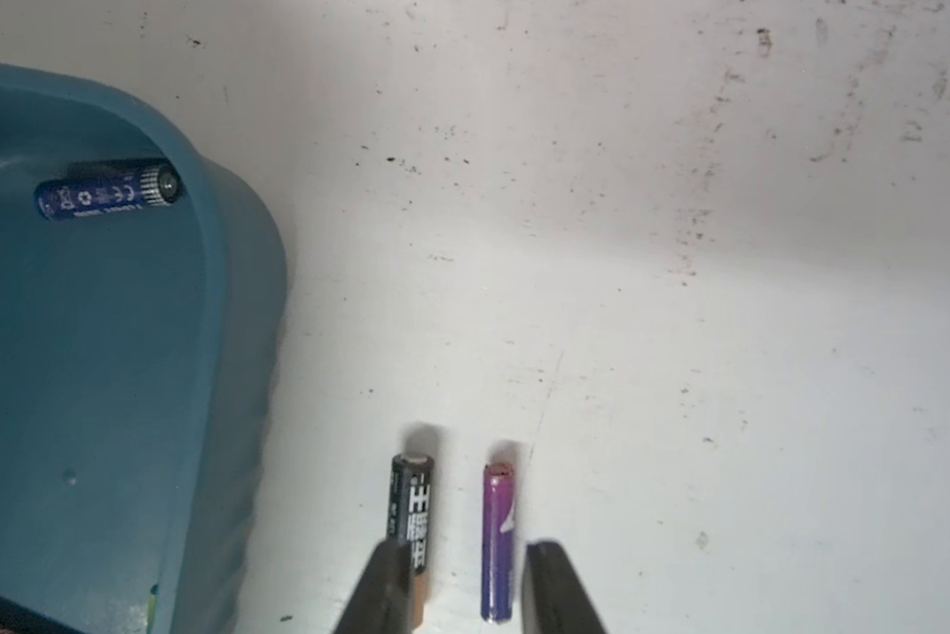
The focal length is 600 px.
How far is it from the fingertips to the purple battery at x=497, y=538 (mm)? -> 101 millimeters.
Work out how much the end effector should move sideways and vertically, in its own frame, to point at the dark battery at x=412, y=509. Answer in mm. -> Left by 14 millimeters; down by 68 millimeters.
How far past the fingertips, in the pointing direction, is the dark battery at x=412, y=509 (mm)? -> 69 millimeters.
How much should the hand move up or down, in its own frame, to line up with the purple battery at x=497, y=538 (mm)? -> Down by 76 millimeters.
